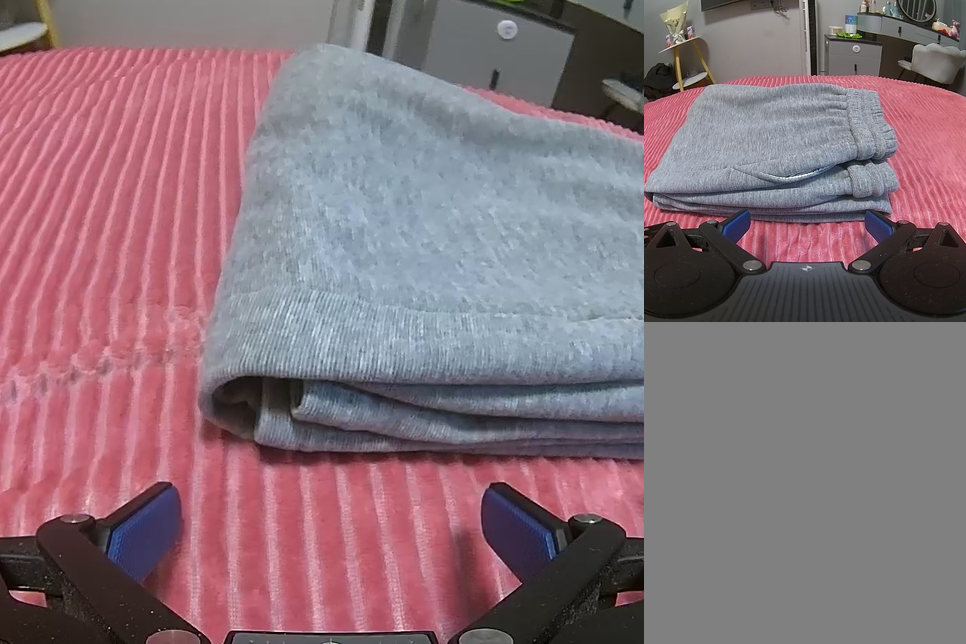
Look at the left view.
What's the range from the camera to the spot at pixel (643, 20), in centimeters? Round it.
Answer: It's 113 centimeters away.
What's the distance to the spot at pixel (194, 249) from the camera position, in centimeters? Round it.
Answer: The spot at pixel (194, 249) sits about 26 centimeters away.
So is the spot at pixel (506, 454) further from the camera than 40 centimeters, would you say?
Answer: No.
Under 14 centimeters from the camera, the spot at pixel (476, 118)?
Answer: No.
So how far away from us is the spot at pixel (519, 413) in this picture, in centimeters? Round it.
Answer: Its depth is about 18 centimeters.
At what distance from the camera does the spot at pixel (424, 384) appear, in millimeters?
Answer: 170 millimeters or so.
